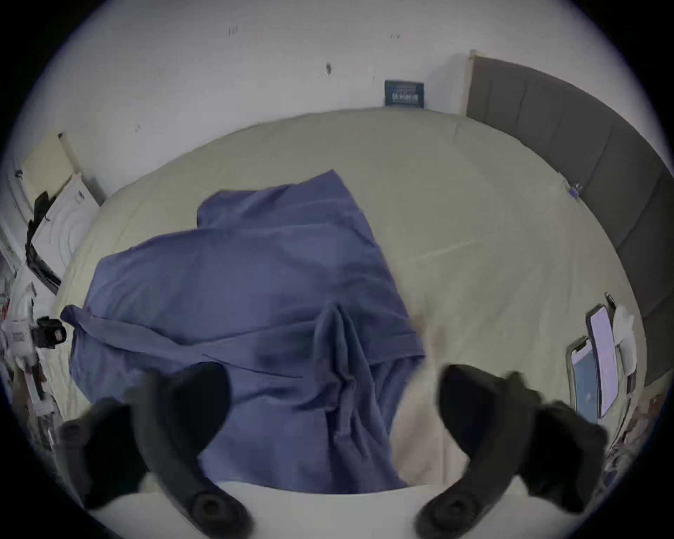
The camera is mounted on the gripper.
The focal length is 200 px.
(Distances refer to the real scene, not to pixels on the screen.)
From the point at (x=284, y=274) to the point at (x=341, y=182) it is 15.2 cm.
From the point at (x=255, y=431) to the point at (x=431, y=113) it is 91.4 cm.
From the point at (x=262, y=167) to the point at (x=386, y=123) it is 36.6 cm.
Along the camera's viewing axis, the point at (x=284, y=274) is 18.7 cm out.
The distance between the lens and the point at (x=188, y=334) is 19.3 cm.
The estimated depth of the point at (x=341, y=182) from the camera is 25.6 cm.
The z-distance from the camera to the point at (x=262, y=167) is 34.0 cm.
